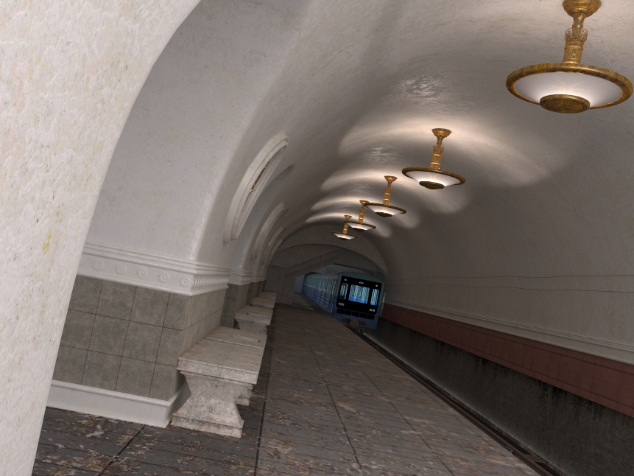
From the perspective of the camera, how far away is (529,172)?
10455mm

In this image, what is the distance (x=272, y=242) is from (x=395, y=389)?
9.36 meters

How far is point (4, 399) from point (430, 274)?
65.7 ft

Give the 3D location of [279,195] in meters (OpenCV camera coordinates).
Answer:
(-0.63, -0.71, 11.01)

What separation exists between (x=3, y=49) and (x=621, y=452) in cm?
970

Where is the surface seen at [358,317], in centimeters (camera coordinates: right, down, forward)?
(193, 364, 3003)

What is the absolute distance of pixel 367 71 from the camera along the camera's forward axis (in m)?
6.65

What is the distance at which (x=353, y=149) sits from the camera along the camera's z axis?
11551mm

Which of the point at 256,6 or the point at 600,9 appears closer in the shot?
the point at 256,6

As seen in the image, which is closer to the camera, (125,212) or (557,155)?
(125,212)

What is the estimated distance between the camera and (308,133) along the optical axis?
7.89m

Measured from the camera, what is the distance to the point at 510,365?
13.4m

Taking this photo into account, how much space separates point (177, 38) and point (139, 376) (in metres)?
2.40

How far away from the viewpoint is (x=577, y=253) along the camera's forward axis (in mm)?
10573

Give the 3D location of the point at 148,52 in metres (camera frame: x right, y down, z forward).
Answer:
(-0.55, -0.60, 2.12)

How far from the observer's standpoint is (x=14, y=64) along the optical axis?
1.32 meters

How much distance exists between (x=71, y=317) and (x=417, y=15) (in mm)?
3698

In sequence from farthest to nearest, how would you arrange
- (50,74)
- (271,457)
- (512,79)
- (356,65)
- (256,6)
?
(356,65) > (512,79) > (271,457) > (256,6) > (50,74)

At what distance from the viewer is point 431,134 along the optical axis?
35.4 feet

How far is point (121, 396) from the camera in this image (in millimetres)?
4716

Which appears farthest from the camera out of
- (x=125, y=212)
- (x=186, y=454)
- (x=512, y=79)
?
(x=512, y=79)

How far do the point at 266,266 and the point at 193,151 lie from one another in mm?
19530

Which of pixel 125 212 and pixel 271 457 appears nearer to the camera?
pixel 271 457
